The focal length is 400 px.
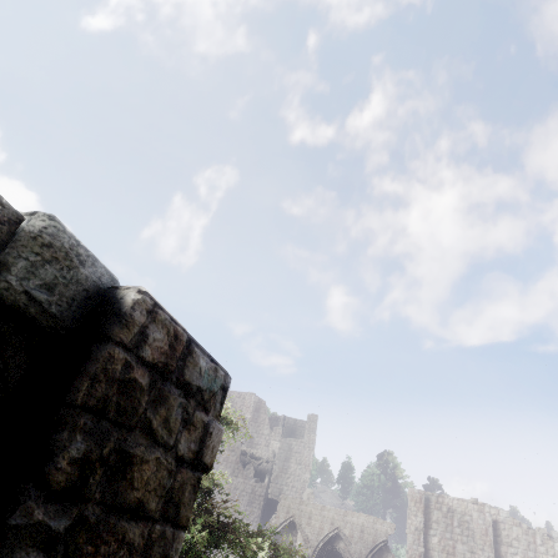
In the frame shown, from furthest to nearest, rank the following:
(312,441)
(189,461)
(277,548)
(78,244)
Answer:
(312,441), (277,548), (189,461), (78,244)

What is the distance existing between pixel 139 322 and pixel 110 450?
24.7 inches

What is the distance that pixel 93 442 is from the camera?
75.6 inches

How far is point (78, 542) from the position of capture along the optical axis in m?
1.87

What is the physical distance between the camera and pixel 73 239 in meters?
2.05

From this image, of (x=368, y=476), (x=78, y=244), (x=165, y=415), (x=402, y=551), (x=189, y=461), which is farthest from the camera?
(x=368, y=476)

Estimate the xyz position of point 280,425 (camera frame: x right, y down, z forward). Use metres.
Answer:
(0.18, 24.42, 69.34)

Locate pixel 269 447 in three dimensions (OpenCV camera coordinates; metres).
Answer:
(-1.46, 24.01, 59.27)

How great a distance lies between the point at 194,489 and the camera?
2725mm

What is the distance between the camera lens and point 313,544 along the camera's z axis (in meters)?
35.9

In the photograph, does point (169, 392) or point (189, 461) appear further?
point (189, 461)

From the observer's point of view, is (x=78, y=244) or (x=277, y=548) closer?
(x=78, y=244)

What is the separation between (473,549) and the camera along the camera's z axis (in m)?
32.8

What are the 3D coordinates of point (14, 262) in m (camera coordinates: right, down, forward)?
(-1.19, -0.08, 1.79)

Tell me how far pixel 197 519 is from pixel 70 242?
24.4 feet

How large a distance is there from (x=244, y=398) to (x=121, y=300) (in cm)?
6344

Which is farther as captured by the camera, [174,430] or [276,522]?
[276,522]

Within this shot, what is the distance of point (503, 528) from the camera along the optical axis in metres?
32.9

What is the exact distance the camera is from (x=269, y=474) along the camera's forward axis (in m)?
49.8

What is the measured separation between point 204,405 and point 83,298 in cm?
114

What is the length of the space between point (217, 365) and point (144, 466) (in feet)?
2.84

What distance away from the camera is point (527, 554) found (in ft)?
104

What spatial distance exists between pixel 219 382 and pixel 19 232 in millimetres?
1694
